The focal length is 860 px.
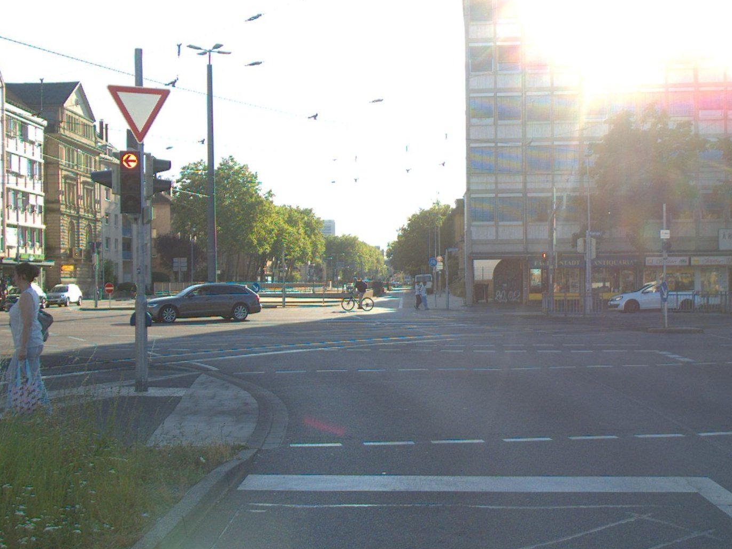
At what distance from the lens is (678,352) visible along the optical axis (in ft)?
57.9

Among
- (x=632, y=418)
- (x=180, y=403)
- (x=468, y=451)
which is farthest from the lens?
(x=180, y=403)

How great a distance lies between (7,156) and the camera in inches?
3016

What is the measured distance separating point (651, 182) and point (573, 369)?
4188 cm

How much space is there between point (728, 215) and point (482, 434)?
4958 cm

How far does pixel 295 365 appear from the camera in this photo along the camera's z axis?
15.6 m

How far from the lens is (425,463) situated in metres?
7.43

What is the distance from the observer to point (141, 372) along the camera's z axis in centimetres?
1483

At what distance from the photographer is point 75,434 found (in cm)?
576

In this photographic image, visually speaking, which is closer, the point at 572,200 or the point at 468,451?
the point at 468,451

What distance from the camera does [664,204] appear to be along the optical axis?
2021 inches

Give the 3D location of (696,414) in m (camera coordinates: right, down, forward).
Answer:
(3.82, 1.55, 9.76)

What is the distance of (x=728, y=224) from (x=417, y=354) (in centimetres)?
4162

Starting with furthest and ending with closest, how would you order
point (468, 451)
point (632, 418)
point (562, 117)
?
point (562, 117) → point (632, 418) → point (468, 451)

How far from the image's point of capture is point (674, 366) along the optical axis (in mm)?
15125

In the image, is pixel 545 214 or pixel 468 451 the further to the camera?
pixel 545 214

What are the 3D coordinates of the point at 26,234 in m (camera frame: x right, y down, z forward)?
(-30.54, -3.45, 79.93)

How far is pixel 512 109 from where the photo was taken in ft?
180

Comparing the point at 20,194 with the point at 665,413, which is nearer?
the point at 665,413

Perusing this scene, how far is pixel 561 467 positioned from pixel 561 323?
2265cm

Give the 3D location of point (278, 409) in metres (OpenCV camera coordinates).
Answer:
(-1.03, 1.53, 10.35)

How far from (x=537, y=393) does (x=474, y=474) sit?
509 cm

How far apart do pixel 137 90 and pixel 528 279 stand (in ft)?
147
